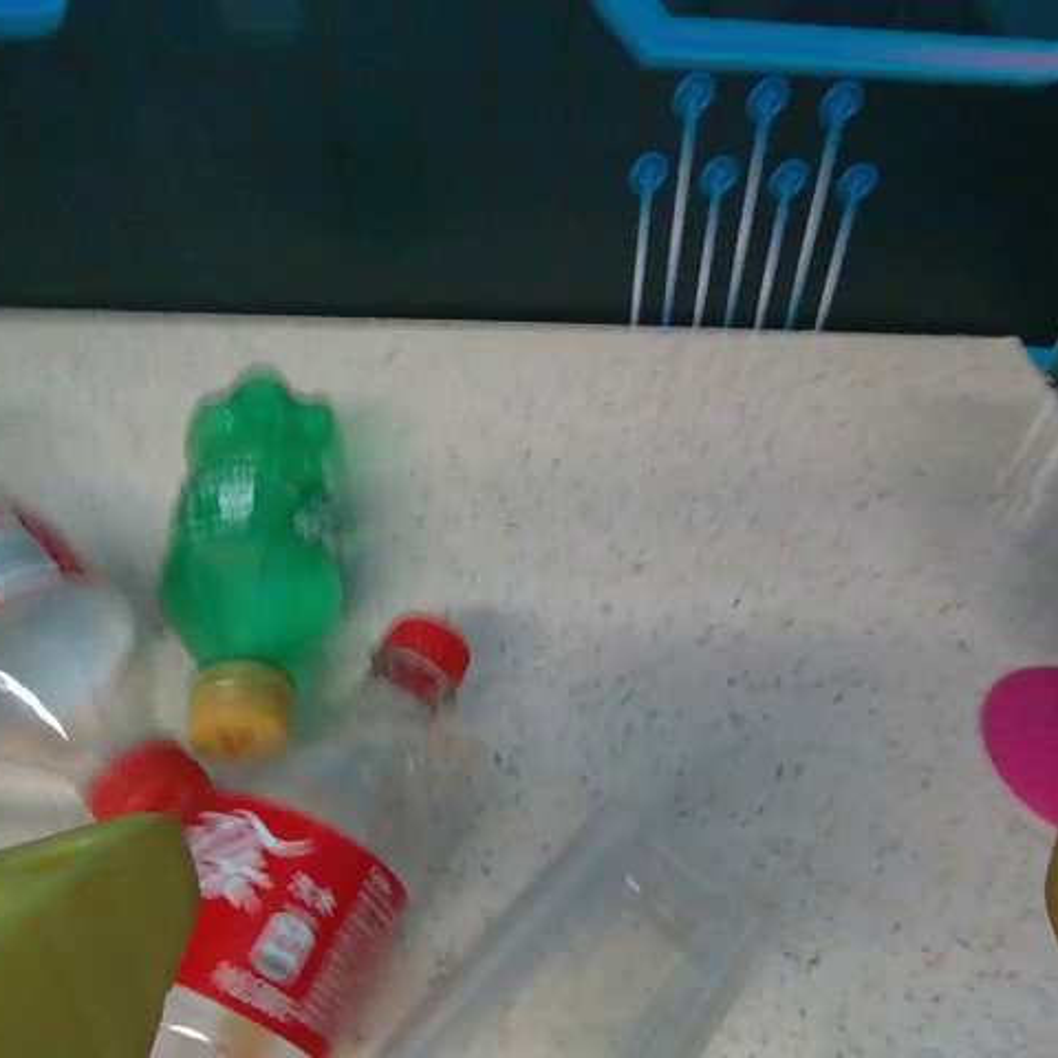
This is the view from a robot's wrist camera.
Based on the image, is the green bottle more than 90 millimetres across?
No.
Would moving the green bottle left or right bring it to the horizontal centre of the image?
Right.
